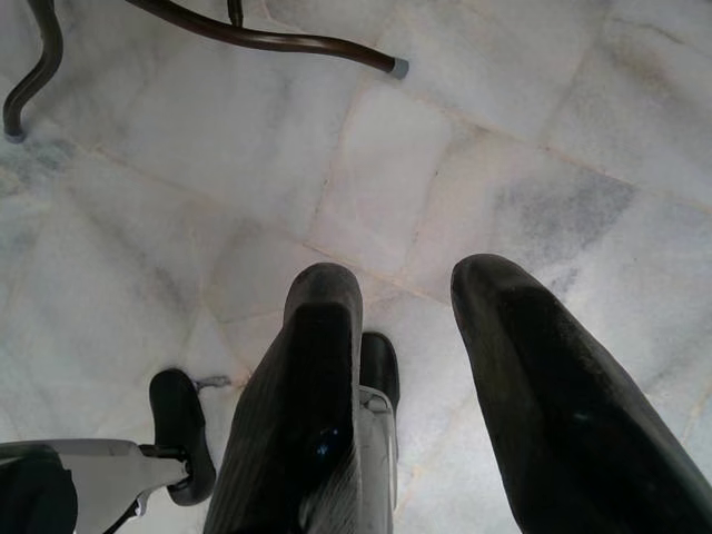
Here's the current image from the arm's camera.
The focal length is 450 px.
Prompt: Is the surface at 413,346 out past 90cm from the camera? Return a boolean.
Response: false

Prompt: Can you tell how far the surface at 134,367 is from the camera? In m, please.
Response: 0.688m

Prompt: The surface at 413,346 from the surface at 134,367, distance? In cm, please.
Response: 42.9cm

